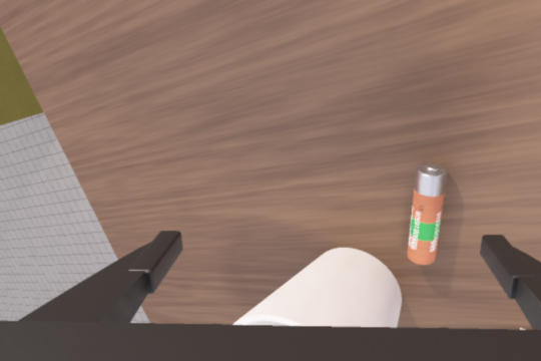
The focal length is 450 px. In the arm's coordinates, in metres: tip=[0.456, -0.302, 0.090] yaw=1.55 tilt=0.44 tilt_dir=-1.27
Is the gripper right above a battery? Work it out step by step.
Battery: pixel (426, 213)
Spot straight below the gripper: (408, 146)
Error right in the picture ≈ 0.015 m
Error up in the picture ≈ -0.026 m
Picture right, in the arm's axes = (cos(yaw), sin(yaw)) = (cos(1.55), sin(1.55)) = (0.021, 1.000)
Picture up, in the arm's axes = (-sin(yaw), cos(yaw)) = (-1.000, 0.021)
Move = error right * picture right + error up * picture up = 0.015 * (0.021, 1.000) + (-0.026) * (-1.000, 0.021) = (0.026, 0.014) m
Goal = tip + move = (0.456, -0.302) + (0.026, 0.014) = (0.482, -0.288) m
Distance to move = sqrt(0.026^2 + 0.014^2) = 0.030 m
Lined up (within 0.02 m)? 0.030 >= 0.02, so no
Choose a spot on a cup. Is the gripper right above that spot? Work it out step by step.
Cup: pixel (334, 294)
Spot straight below the gripper: (408, 146)
Error right in the picture ≈ -0.018 m
Error up in the picture ≈ -0.061 m
Picture right, in the arm's axes = (cos(yaw), sin(yaw)) = (cos(1.55), sin(1.55)) = (0.021, 1.000)
Picture up, in the arm's axes = (-sin(yaw), cos(yaw)) = (-1.000, 0.021)
Move = error right * picture right + error up * picture up = -0.018 * (0.021, 1.000) + (-0.061) * (-1.000, 0.021) = (0.061, -0.019) m
Goal = tip + move = (0.456, -0.302) + (0.061, -0.019) = (0.517, -0.321) m
Distance to move = sqrt(0.061^2 + (-0.019)^2) = 0.064 m
Lined up (within 0.02 m)? 0.064 >= 0.02, so no
